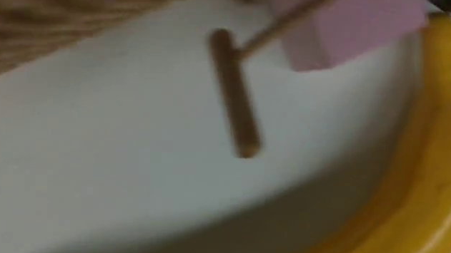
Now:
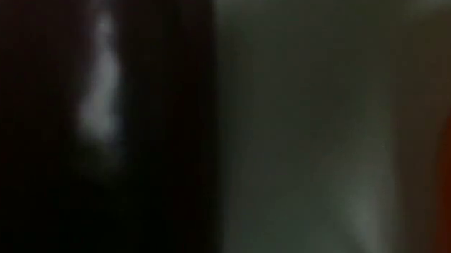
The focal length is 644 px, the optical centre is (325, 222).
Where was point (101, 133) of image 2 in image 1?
out of view
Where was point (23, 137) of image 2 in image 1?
out of view
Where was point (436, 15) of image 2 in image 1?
out of view
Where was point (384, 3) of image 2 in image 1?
out of view
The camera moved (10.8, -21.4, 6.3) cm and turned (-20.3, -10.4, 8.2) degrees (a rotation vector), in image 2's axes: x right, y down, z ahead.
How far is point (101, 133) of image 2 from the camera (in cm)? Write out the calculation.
In image 1: out of view, so can't triangulate
Depth ≈ 8.6 cm
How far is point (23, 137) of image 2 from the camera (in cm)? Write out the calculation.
In image 1: out of view, so can't triangulate
Depth ≈ 8.3 cm
